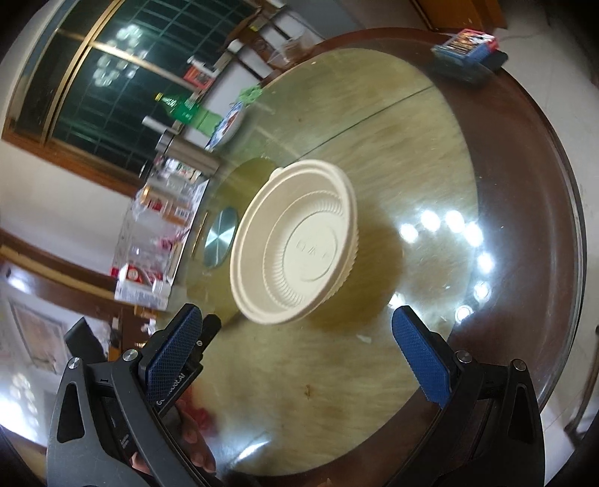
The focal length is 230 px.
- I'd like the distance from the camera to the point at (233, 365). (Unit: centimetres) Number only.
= 31.8
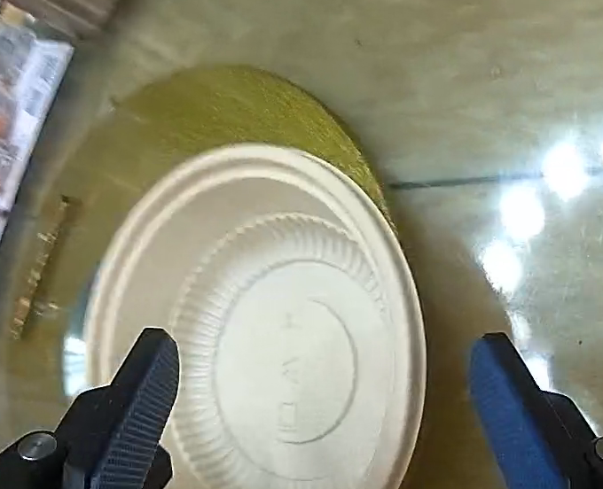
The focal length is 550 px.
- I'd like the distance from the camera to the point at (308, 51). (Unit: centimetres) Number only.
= 28.2
